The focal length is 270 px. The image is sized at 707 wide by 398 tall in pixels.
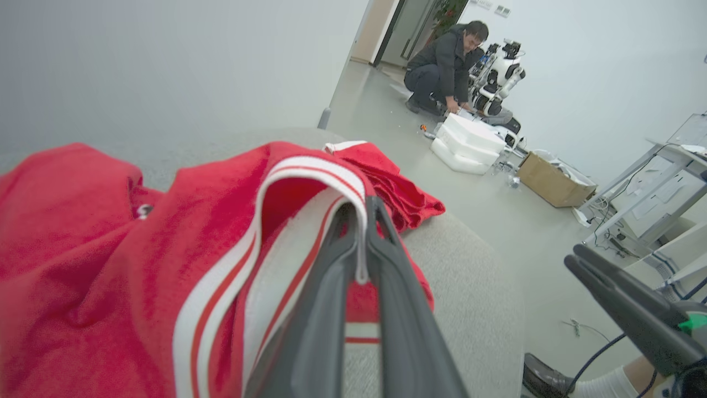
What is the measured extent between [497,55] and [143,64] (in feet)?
9.057

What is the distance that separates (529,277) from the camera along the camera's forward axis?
45.52 inches

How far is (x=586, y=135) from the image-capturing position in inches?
115.52

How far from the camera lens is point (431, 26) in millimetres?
4446

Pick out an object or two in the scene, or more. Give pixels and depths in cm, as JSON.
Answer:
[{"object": "person", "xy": [447, 61], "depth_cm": 244.1}]

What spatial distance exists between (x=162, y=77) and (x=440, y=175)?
1.527 meters

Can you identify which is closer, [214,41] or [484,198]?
[214,41]

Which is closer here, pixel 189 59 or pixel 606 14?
pixel 189 59

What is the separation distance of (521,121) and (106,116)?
3.921 meters

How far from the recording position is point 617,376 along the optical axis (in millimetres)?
568

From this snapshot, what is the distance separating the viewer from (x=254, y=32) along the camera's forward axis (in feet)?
2.140

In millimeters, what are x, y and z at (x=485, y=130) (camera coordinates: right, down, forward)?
(974, -447, 1983)

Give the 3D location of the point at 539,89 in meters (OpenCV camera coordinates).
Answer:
(2.233, -1.219, 3.185)

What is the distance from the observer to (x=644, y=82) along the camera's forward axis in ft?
8.305

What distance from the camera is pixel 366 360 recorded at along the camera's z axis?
20.5cm

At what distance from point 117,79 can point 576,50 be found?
158.52 inches

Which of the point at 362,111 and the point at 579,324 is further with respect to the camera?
the point at 362,111

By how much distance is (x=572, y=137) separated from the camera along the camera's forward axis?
302.3cm
